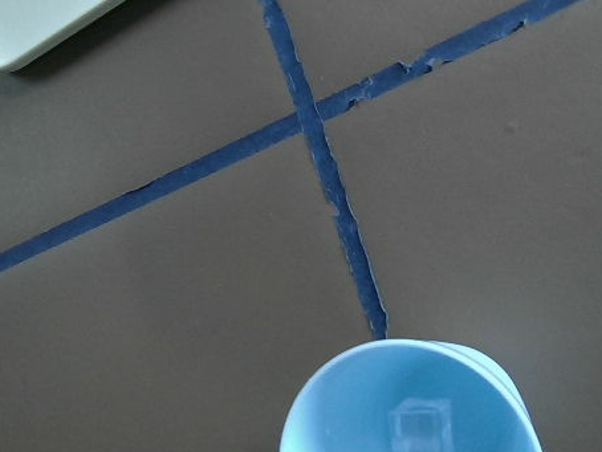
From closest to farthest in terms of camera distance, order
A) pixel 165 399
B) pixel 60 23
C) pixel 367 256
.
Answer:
pixel 367 256
pixel 165 399
pixel 60 23

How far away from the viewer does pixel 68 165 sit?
333 mm

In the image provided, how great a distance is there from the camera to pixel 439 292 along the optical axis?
25.0cm

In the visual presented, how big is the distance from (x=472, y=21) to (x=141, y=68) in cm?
16.5

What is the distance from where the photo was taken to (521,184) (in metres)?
0.24

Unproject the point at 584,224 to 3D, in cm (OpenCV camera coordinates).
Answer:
(10.9, -0.1, 22.9)

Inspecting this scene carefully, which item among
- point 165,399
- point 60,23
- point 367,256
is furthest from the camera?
point 60,23

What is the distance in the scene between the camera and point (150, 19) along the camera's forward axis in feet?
1.04

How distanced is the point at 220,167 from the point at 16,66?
0.449ft

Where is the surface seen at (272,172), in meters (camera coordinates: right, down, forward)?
(-0.013, -0.024, 0.284)

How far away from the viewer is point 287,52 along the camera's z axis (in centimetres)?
28.5

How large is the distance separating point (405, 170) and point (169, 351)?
0.14 meters

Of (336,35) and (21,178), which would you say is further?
(21,178)

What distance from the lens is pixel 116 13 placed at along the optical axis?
1.072ft

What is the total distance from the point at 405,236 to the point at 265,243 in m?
0.07

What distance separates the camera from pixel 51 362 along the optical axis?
1.077ft

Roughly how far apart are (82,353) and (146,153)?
10.7 centimetres

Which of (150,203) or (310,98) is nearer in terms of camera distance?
(310,98)

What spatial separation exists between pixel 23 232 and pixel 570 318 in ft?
0.92

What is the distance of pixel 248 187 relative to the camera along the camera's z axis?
28.9 centimetres

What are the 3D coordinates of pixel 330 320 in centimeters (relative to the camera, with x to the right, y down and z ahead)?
(1.3, 4.1, 26.8)

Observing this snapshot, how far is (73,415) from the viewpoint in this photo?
320 mm

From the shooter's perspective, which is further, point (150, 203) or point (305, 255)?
point (150, 203)
